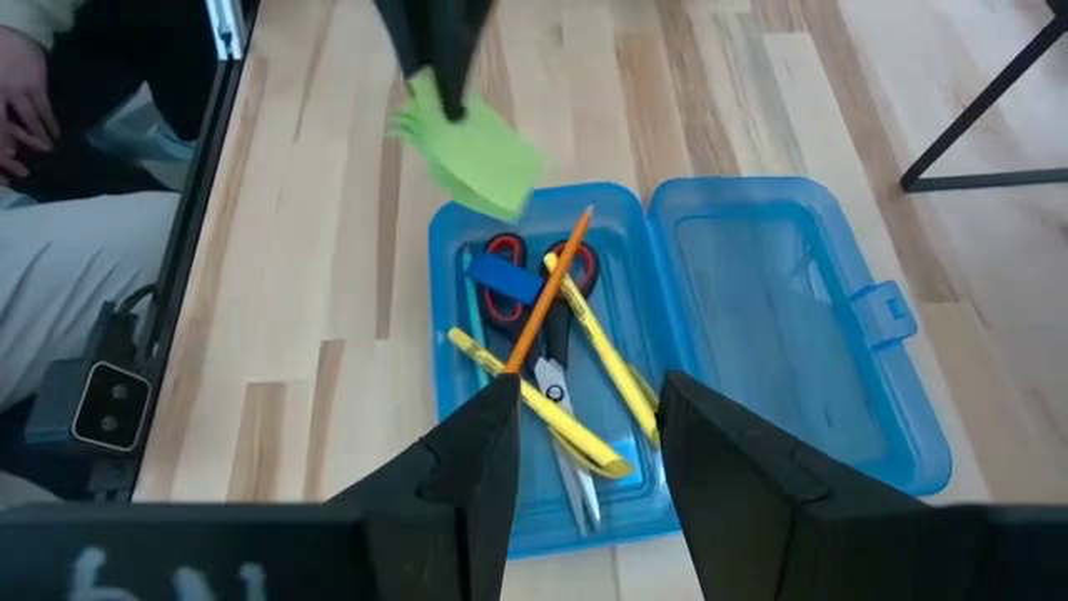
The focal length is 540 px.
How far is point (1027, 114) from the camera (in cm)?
43.9
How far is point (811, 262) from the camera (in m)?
0.372
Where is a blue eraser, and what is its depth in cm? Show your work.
Position in the image: (511, 279)
Edge pixels: (470, 262), (538, 294)
Apparent size = sqrt((538 - 470)^2 + (294 - 262)^2) = 75 px
Physical size: about 5.1 cm
Distance = focal length * physical size / apparent size = 540 * 5.1 / 75 = 36.7 cm
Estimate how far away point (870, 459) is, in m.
0.316
